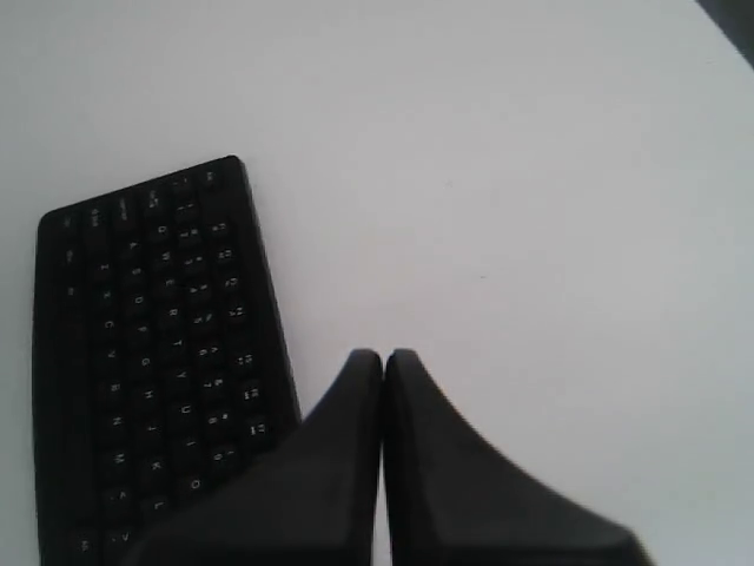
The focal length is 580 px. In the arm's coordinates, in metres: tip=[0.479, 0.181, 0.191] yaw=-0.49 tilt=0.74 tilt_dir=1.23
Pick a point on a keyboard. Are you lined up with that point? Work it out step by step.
Keyboard: at (163, 389)
Spot straight below the gripper: (418, 461)
Error right in the picture ≈ -0.135 m
Error up in the picture ≈ 0.034 m
Picture right, in the arm's axes = (cos(yaw), sin(yaw)) = (cos(-0.49), sin(-0.49)) = (0.882, -0.471)
Picture up, in the arm's axes = (-sin(yaw), cos(yaw)) = (0.471, 0.882)
Move = error right × picture right + error up × picture up = -0.135 × (0.882, -0.471) + 0.034 × (0.471, 0.882) = (-0.103, 0.094) m
Goal = tip + move = (0.479, 0.181) + (-0.103, 0.094) = (0.376, 0.275) m
Distance to move = √((-0.103)² + 0.094²) = 0.139 m
Lined up (within 0.02 m)? 0.139 ≥ 0.02, so no
